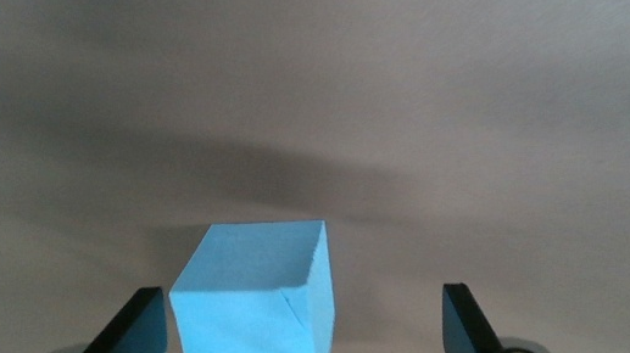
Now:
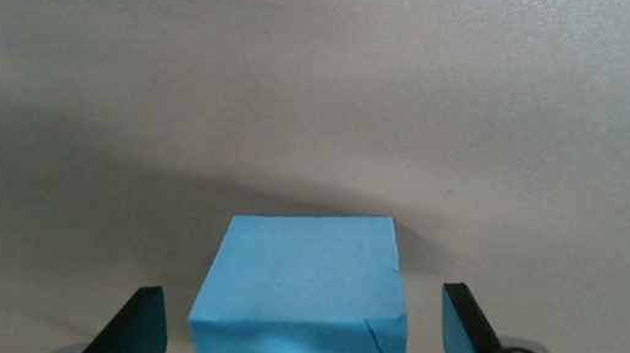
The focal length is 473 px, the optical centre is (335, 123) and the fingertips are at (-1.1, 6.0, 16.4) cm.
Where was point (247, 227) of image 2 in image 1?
[219, 232]
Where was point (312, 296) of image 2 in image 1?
[251, 277]
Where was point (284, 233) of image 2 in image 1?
[244, 235]
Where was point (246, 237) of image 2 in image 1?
[217, 240]
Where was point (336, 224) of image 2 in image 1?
[283, 227]
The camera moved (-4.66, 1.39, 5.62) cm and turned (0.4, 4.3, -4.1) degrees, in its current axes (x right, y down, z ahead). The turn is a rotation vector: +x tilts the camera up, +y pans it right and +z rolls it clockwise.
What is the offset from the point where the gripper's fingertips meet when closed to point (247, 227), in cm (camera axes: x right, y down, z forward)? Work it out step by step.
Match in image 1: (219, 232)
Lens distortion: small
Without the rotation = (219, 232) rotated by (-0.4, -4.3, 4.1) degrees = (173, 228)
Disparity in x = 173 - 247 = -74 px
Pixels from centre = 173 - 335 = -162 px
Depth = (focal length × move right - pixels from centre × move ahead) / disparity = (473 × (-4.66) - (-162) × 5.62) / (-74) = (-2204.18 - (-910.44)) / (-74) = -1293.74 / (-74) = 17.5 cm
Right of the camera = (x - centre x) × depth / focal length = (247 - 335) × 17.5 / 473 = -3.3 cm
Down from the camera = (y - centre y) × depth / focal length = (227 - 123) × 17.5 / 473 = 3.8 cm
Offset = (right, down, depth) - fingertips = (-3.3, 3.8, 17.5) - (-1.1, 6.0, 16.4) = (-2.2, -2.2, 1.1) cm
Is that point where the fingertips would close? no
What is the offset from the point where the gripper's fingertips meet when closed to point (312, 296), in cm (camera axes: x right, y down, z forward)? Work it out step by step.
Match in image 1: (251, 277)
Lens distortion: small
Without the rotation = (251, 277) rotated by (-0.4, -4.3, 4.1) degrees = (202, 276)
Disparity in x = 202 - 312 = -110 px
Pixels from centre = 202 - 335 = -133 px
Depth = (focal length × move right - pixels from centre × move ahead) / disparity = (473 × (-4.66) - (-133) × 5.62) / (-110) = (-2204.18 - (-747.46)) / (-110) = -1456.72 / (-110) = 13.2 cm
Right of the camera = (x - centre x) × depth / focal length = (312 - 335) × 13.2 / 473 = -0.6 cm
Down from the camera = (y - centre y) × depth / focal length = (296 - 123) × 13.2 / 473 = 4.8 cm
Offset = (right, down, depth) - fingertips = (-0.6, 4.8, 13.2) - (-1.1, 6.0, 16.4) = (0.5, -1.2, -3.2) cm
Is that point where the fingertips would close? maybe
